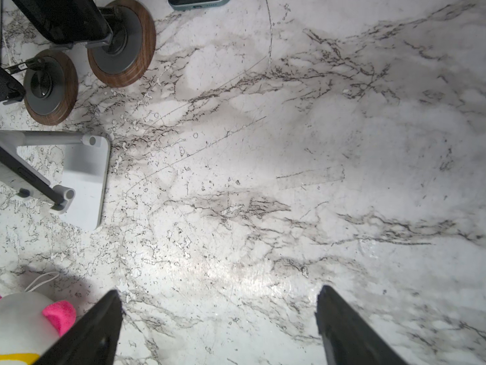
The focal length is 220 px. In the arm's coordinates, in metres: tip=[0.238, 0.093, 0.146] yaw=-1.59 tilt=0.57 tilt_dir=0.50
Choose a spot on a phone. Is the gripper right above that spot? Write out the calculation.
Phone: pixel (188, 1)
Going straight down, the gripper lands at: (249, 232)
Gap right in the picture ~ -0.059 m
Gap up in the picture ~ 0.223 m
Picture right, in the arm's axes = (cos(yaw), sin(yaw)) = (cos(-1.59), sin(-1.59)) = (-0.019, -1.000)
Picture up, in the arm's axes = (-sin(yaw), cos(yaw)) = (1.000, -0.019)
Move = gap right * picture right + gap up * picture up = -0.059 * (-0.019, -1.000) + 0.223 * (1.000, -0.019) = (0.224, 0.055) m
Goal = tip + move = (0.238, 0.093) + (0.224, 0.055) = (0.462, 0.148) m
Distance to move = sqrt(0.224**2 + 0.055**2) = 0.231 m
Lined up (within 0.02 m)? 0.231 >= 0.02, so no
